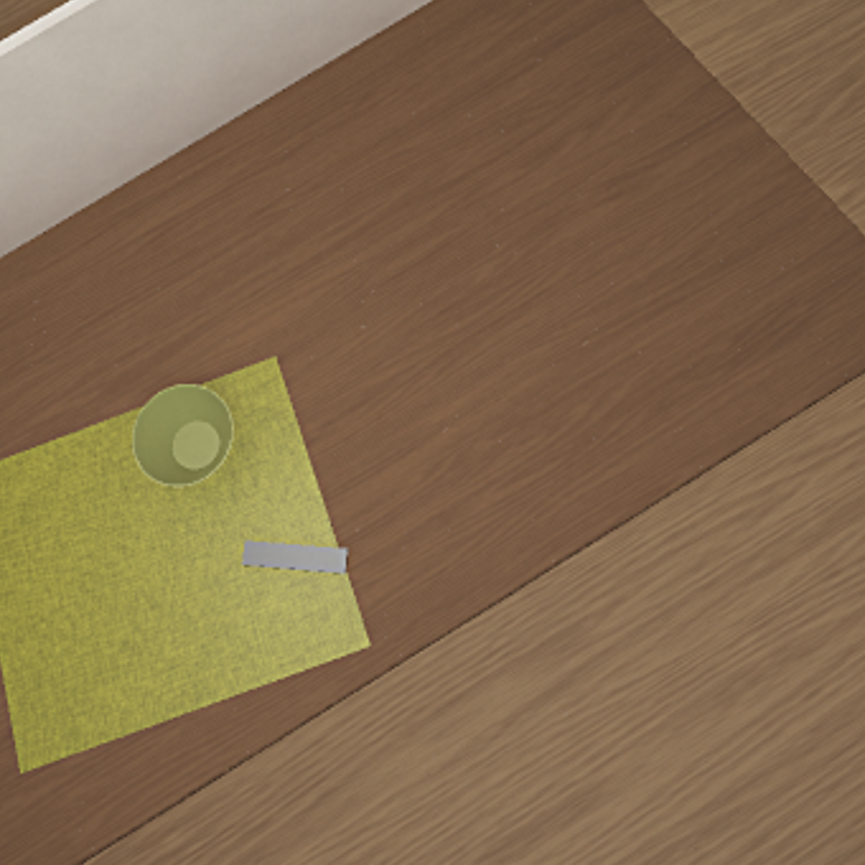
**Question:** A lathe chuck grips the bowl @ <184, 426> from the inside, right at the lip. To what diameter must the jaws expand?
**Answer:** 112 mm

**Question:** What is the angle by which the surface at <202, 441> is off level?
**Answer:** 2 deg

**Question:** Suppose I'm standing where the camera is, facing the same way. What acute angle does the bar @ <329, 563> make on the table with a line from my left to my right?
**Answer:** 4 deg

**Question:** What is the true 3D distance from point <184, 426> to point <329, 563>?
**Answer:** 232 mm

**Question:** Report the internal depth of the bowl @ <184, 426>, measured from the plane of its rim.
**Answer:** 48 mm

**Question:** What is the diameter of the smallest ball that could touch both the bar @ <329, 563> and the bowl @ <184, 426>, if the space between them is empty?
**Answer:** 83 mm

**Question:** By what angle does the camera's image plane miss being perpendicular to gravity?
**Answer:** 15 deg

